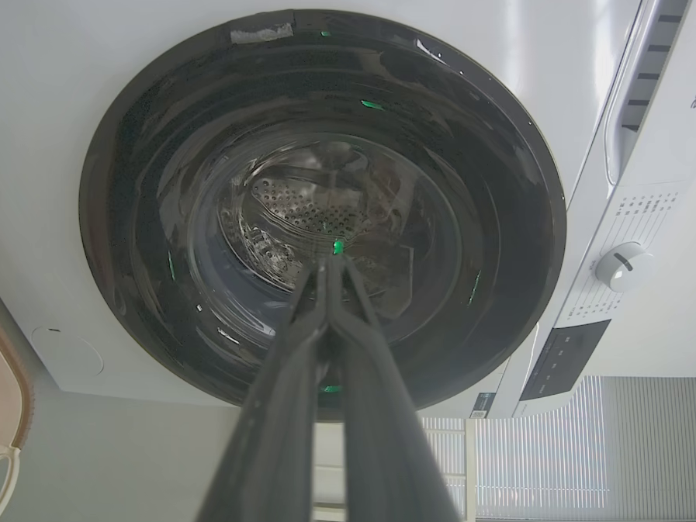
**delta depth point 288,270 vs point 444,120, in centimeters? Number only.**
19.4

**delta depth point 32,368 vs point 434,269, in centimeters? Number only.**
11.4

**delta depth point 253,293 vs point 670,135, in centimeters? Number only.**
14.5

**Checking: how far is point 174,8 from my camera right now, in centimeters? Number only.**
29.5

**what's the real distance point 32,368 to point 670,135
[centimeters] Number only.**
87.6

